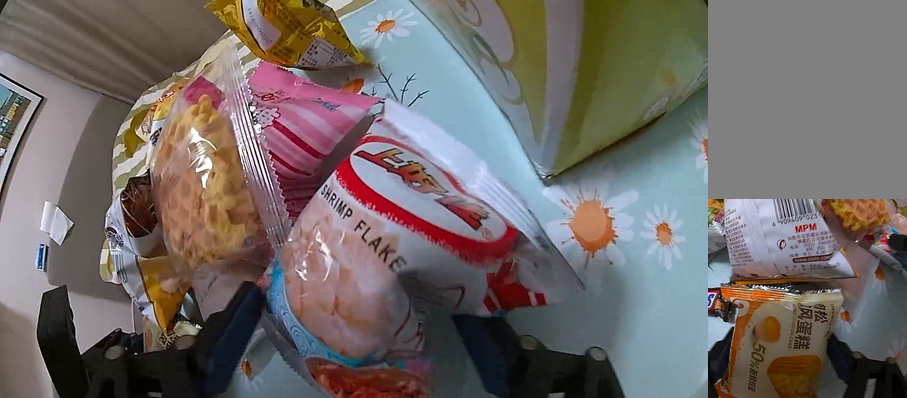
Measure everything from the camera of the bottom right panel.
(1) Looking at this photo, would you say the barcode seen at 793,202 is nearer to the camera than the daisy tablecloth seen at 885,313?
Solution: Yep.
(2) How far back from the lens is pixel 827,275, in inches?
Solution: Around 3.4 inches.
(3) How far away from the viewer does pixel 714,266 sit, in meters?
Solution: Around 0.131 meters.
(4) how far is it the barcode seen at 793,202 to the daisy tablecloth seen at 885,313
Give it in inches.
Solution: Around 6.9 inches.
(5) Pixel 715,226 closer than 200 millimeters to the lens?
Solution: Yep.
